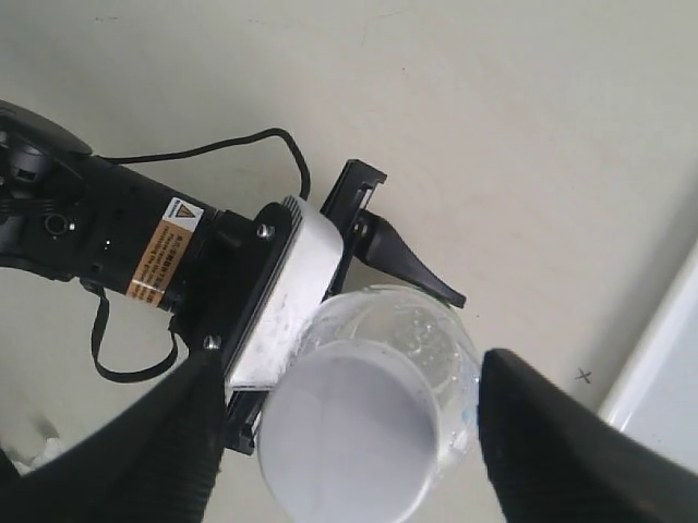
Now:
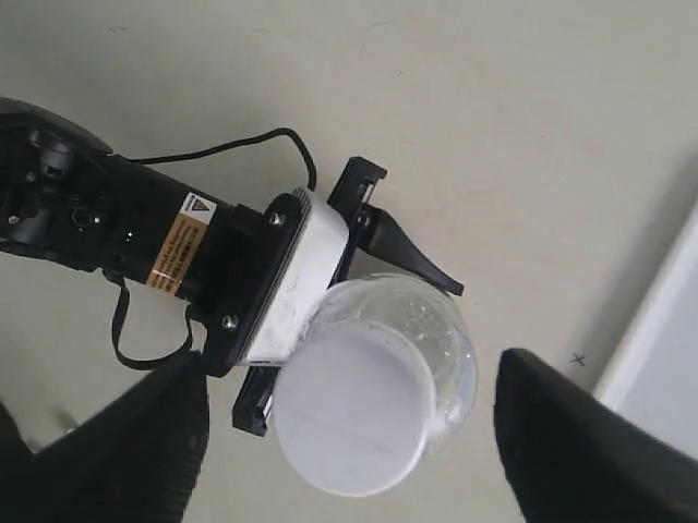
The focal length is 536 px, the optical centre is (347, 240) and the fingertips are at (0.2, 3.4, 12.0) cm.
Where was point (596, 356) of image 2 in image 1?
[603, 374]
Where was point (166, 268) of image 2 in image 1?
[147, 278]
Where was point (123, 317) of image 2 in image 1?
[103, 328]
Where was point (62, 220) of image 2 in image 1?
[34, 227]
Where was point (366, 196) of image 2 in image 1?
[364, 202]
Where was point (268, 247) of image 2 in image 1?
[256, 260]
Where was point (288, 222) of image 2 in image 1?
[277, 234]
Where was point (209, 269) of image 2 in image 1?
[194, 280]
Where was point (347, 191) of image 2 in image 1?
[343, 197]
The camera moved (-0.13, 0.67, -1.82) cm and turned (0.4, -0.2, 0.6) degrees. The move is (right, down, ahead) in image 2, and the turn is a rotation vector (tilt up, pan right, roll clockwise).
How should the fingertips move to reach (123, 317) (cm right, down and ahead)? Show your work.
Match in image 1: (103, 328)
Lens distortion: small
Corrected for the turn = (103, 328) rotated by (-0.4, 0.2, -0.6) degrees = (106, 334)
Shift in x = 106 - 123 = -17 px
Pixels from centre = 106 - 347 = -241 px
Depth = (focal length * move right - pixels from centre * move ahead) / shift = (536 * (-0.13) - (-241) * (-1.82)) / (-17) = (-69.68 - 438.62) / (-17) = -508.3 / (-17) = 29.9 cm
Right of the camera ≈ -12.3 cm
Down from the camera ≈ 4.3 cm
From the fingertips = (right, down, depth) - fingertips = (-12.3, 4.3, 29.9) - (0.2, 3.4, 12.0) = (-12.5, 0.9, 17.9) cm
Would the fingertips close on that exact spot? no
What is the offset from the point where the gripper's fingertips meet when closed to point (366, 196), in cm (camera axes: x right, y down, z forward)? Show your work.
Match in image 1: (364, 202)
Lens distortion: small, but the point shifts too little to triangulate reliably
Depth by eye ≈ 30.4 cm
Right of the camera = (x - centre x) * depth / focal length = (366 - 347) * 30.4 / 536 = 1.1 cm
Down from the camera = (y - centre y) * depth / focal length = (196 - 240) * 30.4 / 536 = -2.5 cm
From the fingertips = (right, down, depth) - fingertips = (1.1, -2.5, 30.4) - (0.2, 3.4, 12.0) = (0.9, -5.9, 18.4) cm
Would the fingertips close on that exact spot? no
